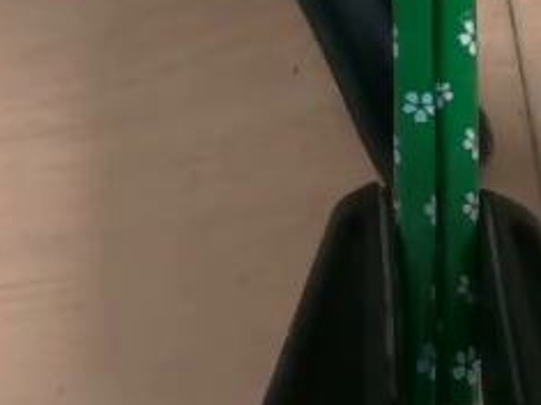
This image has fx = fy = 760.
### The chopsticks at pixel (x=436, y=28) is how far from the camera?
128 millimeters

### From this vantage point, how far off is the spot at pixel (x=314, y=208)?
144 millimeters

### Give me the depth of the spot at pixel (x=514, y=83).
140 millimeters

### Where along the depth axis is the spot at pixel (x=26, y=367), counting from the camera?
154 millimeters

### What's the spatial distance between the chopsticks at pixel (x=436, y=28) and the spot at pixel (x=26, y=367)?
102 millimeters

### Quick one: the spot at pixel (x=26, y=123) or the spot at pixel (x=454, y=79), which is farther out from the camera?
the spot at pixel (x=26, y=123)

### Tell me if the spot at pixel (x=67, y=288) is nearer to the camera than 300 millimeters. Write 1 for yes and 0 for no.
1

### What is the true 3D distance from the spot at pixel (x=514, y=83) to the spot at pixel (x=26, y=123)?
98 millimeters

